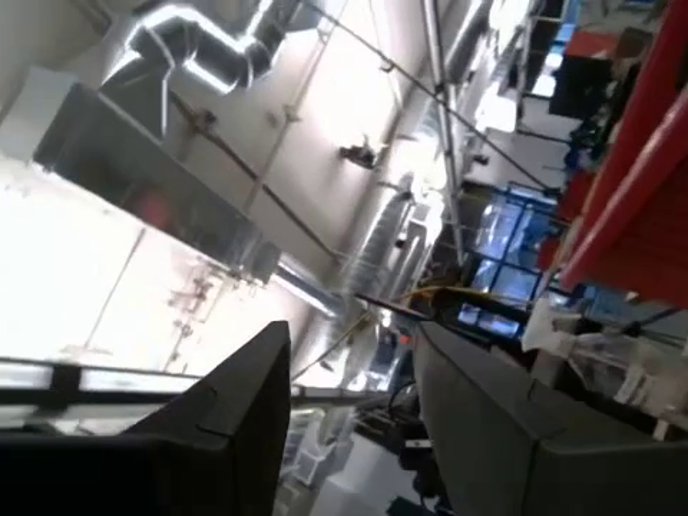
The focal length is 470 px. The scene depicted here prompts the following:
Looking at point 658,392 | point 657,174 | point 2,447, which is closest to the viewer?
point 2,447

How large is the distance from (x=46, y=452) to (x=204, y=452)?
0.018 m

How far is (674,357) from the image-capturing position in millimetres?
575

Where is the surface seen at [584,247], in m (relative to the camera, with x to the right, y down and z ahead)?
(0.211, -0.010, 0.424)

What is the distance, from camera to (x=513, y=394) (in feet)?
0.232

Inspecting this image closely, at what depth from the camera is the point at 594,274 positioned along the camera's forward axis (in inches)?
18.21

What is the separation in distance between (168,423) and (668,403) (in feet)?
2.199

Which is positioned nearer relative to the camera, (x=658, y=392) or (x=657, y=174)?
(x=657, y=174)

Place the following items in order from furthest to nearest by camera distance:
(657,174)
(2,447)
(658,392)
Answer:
(658,392)
(657,174)
(2,447)

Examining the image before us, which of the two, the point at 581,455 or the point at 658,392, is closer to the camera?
the point at 581,455

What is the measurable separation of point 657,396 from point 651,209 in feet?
1.170

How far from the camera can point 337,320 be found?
4.584 m

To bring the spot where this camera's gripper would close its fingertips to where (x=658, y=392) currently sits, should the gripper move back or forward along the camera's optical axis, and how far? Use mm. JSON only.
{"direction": "forward", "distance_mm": 466}

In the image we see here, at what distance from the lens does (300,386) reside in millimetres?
3481

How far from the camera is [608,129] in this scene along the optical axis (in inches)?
153.87

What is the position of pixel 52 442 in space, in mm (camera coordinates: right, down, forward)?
(-22, 14, 34)

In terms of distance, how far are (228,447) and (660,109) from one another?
2.472ft

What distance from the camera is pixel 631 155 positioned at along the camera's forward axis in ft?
2.060

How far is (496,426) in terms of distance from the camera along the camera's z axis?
0.223 ft

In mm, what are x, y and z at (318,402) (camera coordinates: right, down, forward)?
(-207, 1158, 3727)

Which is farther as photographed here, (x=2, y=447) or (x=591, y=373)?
(x=591, y=373)

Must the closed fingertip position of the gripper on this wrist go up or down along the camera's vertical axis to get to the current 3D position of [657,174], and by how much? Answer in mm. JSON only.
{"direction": "up", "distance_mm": 66}

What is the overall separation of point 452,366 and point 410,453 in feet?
1.903

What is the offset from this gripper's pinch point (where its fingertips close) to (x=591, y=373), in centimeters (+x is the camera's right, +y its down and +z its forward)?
(31.2, 12.8, 50.2)

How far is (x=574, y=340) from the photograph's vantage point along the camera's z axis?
619mm

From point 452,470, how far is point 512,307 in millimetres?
1461

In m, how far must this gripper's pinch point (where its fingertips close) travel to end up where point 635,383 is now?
0.607
